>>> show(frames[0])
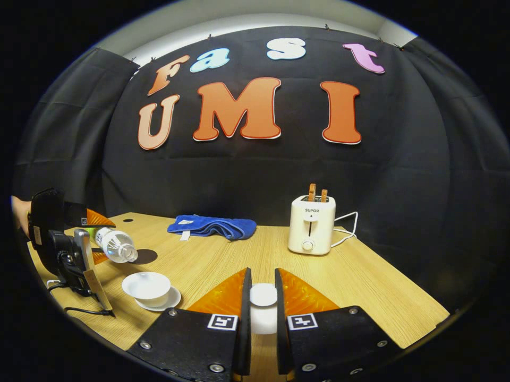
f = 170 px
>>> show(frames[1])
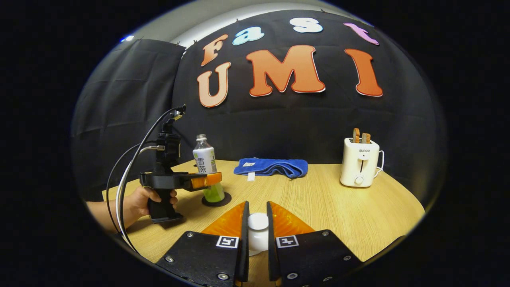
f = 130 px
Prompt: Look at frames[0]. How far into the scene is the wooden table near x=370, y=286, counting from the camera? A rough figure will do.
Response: 225 mm.

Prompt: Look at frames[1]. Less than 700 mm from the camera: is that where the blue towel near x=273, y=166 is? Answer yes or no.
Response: Yes.

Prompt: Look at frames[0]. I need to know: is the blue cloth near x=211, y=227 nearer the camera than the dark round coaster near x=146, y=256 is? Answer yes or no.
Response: No.

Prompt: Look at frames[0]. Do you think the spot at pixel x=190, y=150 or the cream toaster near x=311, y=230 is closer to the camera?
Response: The cream toaster near x=311, y=230.

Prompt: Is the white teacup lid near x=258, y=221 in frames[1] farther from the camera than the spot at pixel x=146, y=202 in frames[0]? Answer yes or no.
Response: No.

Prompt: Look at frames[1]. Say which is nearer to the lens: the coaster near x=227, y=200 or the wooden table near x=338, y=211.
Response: The wooden table.

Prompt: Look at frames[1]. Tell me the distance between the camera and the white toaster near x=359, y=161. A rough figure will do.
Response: 289 mm.

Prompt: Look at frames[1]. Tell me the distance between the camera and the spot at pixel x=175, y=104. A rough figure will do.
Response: 906 mm.

